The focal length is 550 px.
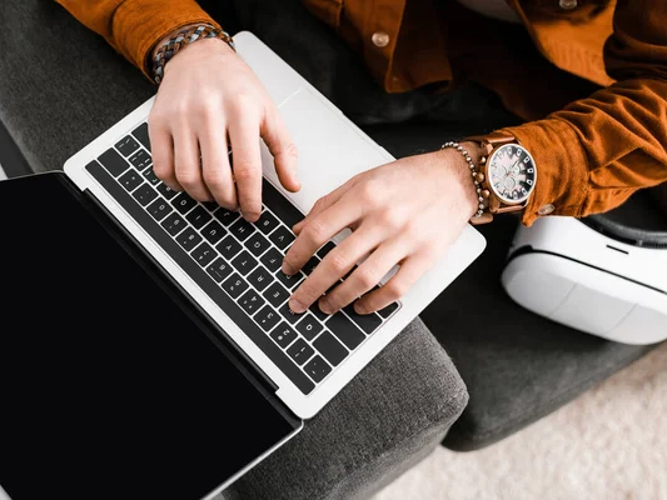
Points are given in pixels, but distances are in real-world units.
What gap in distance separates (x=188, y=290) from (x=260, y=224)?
112 millimetres

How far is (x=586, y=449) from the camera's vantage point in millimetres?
1270

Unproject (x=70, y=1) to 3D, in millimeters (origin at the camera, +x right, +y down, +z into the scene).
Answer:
(-349, -330, 741)

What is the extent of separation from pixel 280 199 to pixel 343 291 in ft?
0.48

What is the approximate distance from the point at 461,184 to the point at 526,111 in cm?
31

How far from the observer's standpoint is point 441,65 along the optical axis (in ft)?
2.84

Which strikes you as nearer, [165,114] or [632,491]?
[165,114]

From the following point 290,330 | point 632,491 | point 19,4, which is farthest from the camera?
point 632,491

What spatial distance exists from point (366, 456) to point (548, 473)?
0.82 meters

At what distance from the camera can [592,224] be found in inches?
33.5

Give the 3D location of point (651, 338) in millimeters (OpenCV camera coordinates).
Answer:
(506, 140, 872)

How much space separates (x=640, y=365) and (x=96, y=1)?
1384 mm

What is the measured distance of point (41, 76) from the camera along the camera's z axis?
30.7 inches

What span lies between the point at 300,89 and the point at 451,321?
0.44 meters

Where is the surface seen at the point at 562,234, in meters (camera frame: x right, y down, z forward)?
(0.34, -0.02, 0.82)

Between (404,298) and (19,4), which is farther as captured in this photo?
(19,4)

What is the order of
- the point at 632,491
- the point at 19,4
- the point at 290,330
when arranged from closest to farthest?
the point at 290,330
the point at 19,4
the point at 632,491

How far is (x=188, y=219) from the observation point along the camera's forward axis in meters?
0.66

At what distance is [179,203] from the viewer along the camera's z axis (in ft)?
2.19

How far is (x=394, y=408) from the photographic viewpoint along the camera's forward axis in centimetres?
64

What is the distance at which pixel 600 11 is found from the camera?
33.2 inches

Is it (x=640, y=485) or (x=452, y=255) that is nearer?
(x=452, y=255)

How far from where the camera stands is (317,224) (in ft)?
1.93
